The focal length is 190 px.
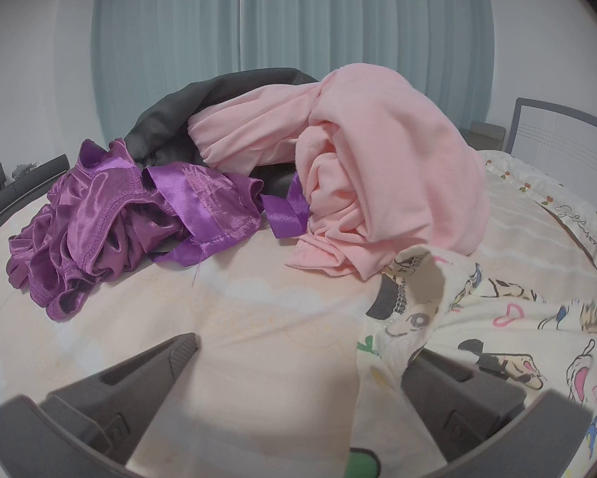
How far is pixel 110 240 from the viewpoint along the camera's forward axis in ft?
0.261

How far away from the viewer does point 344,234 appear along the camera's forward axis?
100mm

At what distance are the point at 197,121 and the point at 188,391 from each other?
17.5 centimetres

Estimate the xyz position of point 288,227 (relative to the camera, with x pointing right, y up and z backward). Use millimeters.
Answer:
(-7, 8, -125)

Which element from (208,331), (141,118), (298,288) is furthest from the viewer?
(141,118)

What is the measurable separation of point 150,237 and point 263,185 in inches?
3.59

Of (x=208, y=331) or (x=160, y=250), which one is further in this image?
(x=160, y=250)

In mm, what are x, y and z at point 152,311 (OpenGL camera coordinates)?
(-74, -37, -77)

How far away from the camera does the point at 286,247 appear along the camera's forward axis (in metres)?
0.124

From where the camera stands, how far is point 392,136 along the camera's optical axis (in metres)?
0.078

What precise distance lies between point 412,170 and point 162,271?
0.487 ft

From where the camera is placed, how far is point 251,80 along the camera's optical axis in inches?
4.82

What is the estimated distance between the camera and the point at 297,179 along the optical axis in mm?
133

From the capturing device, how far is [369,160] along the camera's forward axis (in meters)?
0.078

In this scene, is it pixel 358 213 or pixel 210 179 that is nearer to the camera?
pixel 358 213

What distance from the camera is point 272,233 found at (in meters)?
0.135

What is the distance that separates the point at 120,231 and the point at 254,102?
125 millimetres

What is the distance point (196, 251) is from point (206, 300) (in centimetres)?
3.5

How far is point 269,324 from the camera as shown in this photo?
79 millimetres

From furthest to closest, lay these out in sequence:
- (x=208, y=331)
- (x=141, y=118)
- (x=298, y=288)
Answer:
(x=141, y=118) → (x=298, y=288) → (x=208, y=331)

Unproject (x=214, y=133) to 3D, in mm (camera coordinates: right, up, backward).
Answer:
(-64, 82, -128)

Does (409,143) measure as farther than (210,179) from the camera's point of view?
No

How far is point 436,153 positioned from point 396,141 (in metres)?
0.027
